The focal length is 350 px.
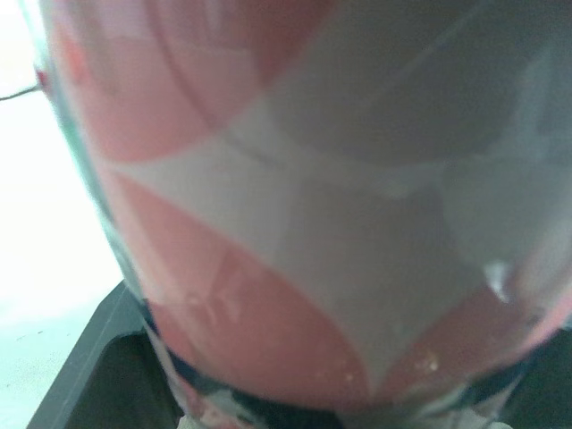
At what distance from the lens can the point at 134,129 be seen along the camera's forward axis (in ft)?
0.146

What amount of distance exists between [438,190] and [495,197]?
0.61 inches

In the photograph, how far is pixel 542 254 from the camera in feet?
0.225

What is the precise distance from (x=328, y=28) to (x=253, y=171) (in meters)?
0.019

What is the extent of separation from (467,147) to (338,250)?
2.3 cm

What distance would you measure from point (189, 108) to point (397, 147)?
0.026 m

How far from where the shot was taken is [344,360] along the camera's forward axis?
5.5cm

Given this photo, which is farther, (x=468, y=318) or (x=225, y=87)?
(x=468, y=318)

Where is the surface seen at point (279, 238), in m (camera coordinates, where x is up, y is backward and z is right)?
(-0.003, -0.045, -0.001)

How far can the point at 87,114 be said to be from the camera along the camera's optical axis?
4.7 cm

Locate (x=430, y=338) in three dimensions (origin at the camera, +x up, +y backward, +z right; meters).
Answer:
(-0.021, -0.058, 0.024)

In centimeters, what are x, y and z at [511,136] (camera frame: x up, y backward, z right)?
(1.1, -5.0, 3.2)

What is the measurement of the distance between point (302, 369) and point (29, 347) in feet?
0.332

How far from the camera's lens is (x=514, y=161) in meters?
0.053

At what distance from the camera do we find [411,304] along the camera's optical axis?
51mm

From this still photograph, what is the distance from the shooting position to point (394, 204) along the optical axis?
4.4 centimetres

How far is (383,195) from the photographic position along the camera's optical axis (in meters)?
0.044

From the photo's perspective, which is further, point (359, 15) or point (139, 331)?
point (139, 331)

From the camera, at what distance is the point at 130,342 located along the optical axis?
6.1 cm

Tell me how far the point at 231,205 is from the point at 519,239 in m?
0.051
